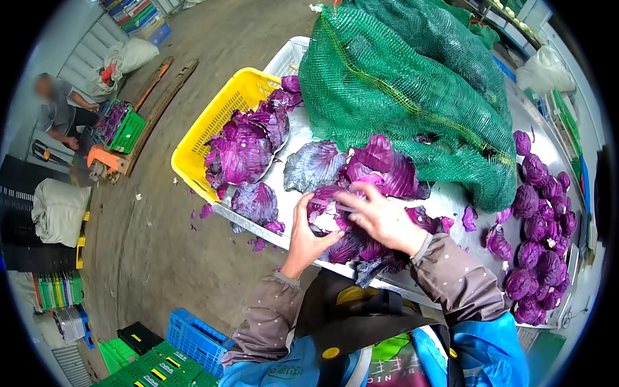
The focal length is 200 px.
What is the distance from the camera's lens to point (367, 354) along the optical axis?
0.172 m

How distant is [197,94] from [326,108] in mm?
1612

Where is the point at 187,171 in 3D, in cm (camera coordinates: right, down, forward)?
(-57.9, -10.9, 82.4)

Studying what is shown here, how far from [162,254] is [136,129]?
111.3cm

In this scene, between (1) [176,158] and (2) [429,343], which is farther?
(1) [176,158]

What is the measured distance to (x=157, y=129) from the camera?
4.452 ft

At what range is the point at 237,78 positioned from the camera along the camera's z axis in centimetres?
76.9

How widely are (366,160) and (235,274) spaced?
3.900 ft

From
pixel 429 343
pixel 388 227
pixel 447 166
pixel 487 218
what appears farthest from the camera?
pixel 487 218

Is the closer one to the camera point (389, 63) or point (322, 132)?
point (389, 63)

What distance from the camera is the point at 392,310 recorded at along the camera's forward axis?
0.322 metres

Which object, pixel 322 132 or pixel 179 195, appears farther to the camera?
pixel 179 195

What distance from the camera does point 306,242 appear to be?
34.8cm

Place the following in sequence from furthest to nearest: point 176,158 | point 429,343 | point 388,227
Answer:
point 176,158
point 388,227
point 429,343

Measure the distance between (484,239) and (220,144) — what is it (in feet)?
2.610

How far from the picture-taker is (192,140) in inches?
30.99

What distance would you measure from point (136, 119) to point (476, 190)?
2153mm

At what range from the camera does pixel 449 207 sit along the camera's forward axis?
44.6 cm

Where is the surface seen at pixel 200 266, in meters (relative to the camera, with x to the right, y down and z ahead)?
(-0.779, 0.521, 1.225)

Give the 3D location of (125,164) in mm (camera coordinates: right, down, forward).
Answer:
(-1690, -277, 1255)

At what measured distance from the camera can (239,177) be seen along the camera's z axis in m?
0.484

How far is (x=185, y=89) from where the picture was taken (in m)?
1.416

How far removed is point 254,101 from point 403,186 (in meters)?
0.919
